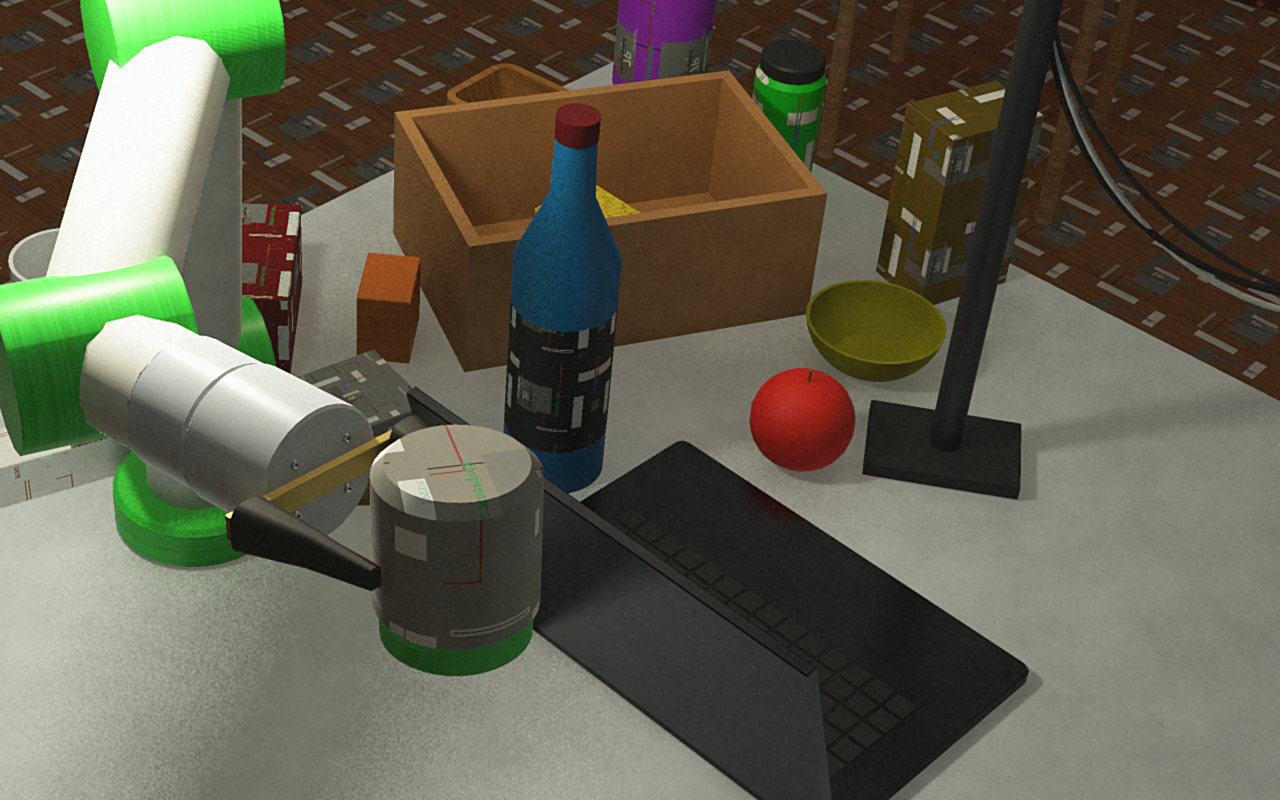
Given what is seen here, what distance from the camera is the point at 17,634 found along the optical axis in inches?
54.78

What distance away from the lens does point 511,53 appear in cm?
369.4

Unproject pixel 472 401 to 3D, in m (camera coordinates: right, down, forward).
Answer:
(-0.130, 0.001, 1.624)

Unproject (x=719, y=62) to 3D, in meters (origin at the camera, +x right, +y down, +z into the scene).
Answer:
(0.141, -0.600, 3.731)

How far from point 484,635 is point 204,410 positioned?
185mm

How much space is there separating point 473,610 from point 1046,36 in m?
0.65

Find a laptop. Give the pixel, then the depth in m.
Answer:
(731,669), 1.216 m

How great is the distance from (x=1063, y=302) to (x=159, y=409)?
975 millimetres

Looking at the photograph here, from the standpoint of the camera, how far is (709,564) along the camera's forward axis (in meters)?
1.48

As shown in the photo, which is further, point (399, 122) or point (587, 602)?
point (399, 122)

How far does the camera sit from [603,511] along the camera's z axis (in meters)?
1.52

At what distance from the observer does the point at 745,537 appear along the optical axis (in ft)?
4.95

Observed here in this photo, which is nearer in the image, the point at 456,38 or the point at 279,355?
the point at 279,355

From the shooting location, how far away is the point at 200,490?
1029 millimetres

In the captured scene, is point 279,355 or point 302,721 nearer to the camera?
point 302,721

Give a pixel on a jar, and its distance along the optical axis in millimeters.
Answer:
(456, 548), 924 millimeters

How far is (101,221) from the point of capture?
1.11 meters

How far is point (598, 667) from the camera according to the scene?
1388 millimetres

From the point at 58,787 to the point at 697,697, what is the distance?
39.8 cm
